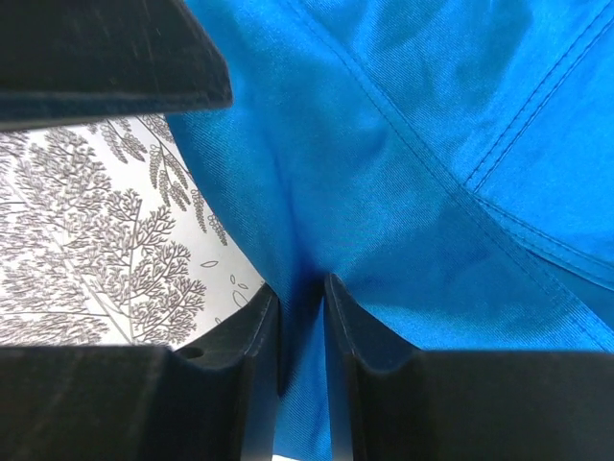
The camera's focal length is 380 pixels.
sensor-to-spot at pixel 468,444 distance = 2.9 centimeters
depth reading for the spot at pixel 129,200 = 15.8 centimeters
range offset the spot at pixel 51,253 behind the spot at pixel 388,103 = 2.7 centimeters
range to the spot at pixel 525,108 = 13.5 centimeters
distance camera to the spot at pixel 25,279 = 16.9 centimeters
viewer distance to the spot at pixel 507,45 = 13.2 centimeters
